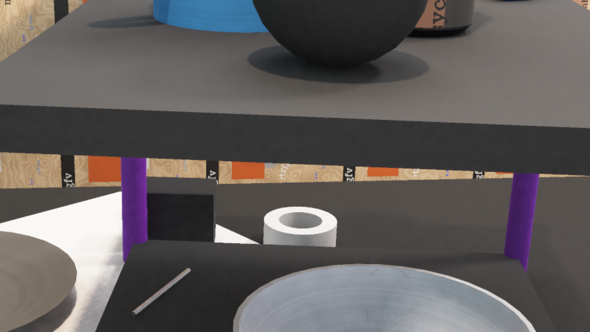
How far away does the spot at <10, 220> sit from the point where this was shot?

704 millimeters.

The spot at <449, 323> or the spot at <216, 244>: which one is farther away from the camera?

The spot at <216, 244>.

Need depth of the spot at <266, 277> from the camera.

591 millimeters.

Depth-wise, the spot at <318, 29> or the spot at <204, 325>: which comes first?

The spot at <318, 29>.

